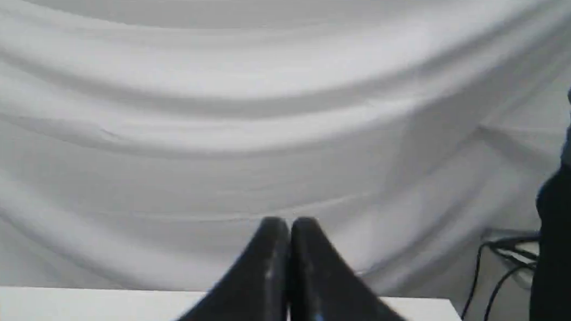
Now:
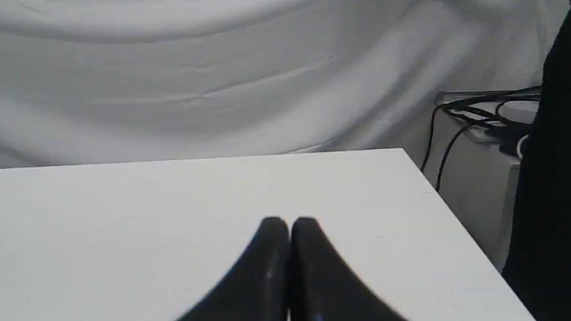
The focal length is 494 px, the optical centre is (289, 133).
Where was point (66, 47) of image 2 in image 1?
[135, 164]
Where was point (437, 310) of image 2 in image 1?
out of view
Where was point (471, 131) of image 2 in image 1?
[519, 275]
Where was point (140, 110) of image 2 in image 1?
[193, 225]
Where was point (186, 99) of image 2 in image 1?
[236, 218]
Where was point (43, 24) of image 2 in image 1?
[119, 143]
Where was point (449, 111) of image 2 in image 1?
[496, 249]
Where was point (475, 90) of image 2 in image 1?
[522, 230]
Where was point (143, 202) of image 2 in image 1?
out of view
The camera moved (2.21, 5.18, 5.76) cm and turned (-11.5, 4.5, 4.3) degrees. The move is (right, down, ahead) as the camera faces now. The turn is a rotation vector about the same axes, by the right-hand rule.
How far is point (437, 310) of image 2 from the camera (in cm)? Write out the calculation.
In image 1: out of view, so can't triangulate
Estimated depth ≈ 39.2 cm
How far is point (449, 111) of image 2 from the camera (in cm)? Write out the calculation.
In image 1: (496, 249)
Lens distortion: small
Corrected for the turn = (496, 249) rotated by (11.5, -4.5, -4.3) degrees = (452, 133)
Parallax in y = 133 - 111 = 22 px
Pixels from centre = 133 - 133 = 0 px
Depth = (focal length · move down - pixels from centre · move ahead) / parallax = (494 · 5.18 - 0 · 5.76) / 22 = (2558.92 - 0) / 22 = 2558.92 / 22 = 116.3 cm
